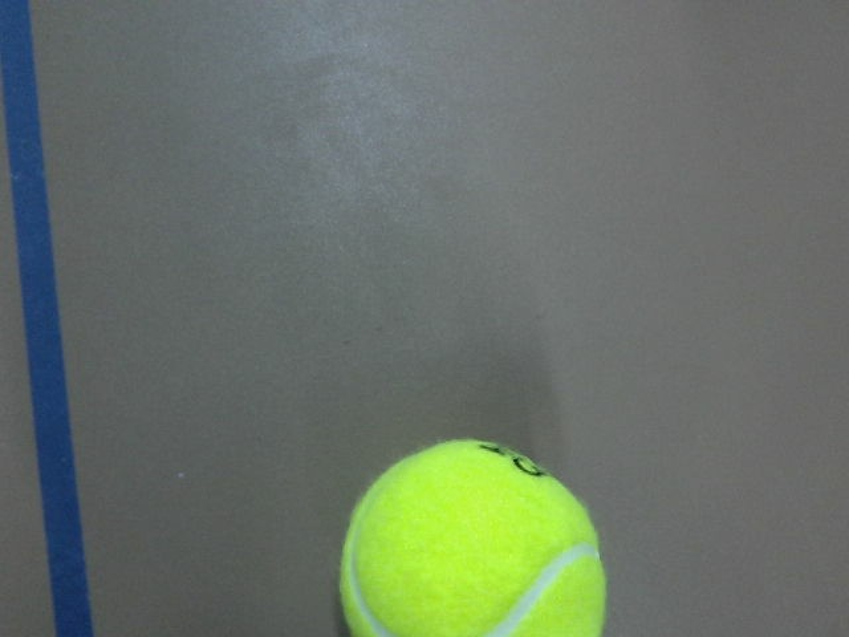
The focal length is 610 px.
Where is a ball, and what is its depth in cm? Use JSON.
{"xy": [470, 544], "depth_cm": 13.8}
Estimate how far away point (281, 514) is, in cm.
19.2
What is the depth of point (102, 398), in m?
0.188
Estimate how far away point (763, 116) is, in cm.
23.4
